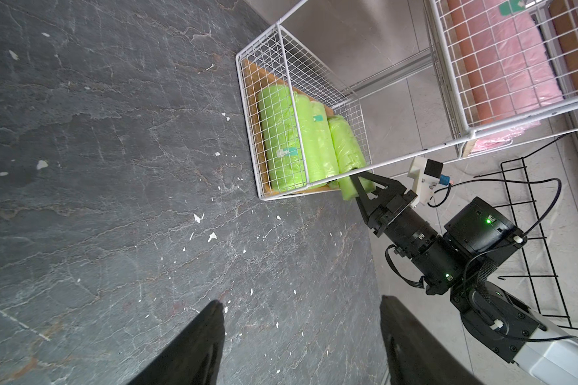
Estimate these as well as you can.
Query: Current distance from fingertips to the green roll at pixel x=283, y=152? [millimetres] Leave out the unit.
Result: 217
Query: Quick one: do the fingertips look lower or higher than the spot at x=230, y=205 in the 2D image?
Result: lower
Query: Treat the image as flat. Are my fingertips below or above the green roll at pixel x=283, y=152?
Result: below
